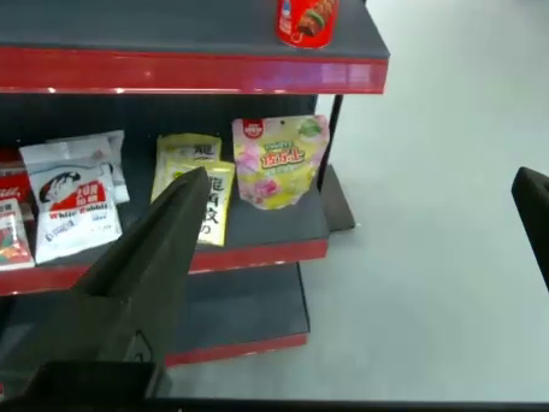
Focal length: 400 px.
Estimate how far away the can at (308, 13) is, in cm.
42.7
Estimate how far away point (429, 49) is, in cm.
241.5
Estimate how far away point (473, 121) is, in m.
2.11
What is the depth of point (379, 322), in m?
1.36
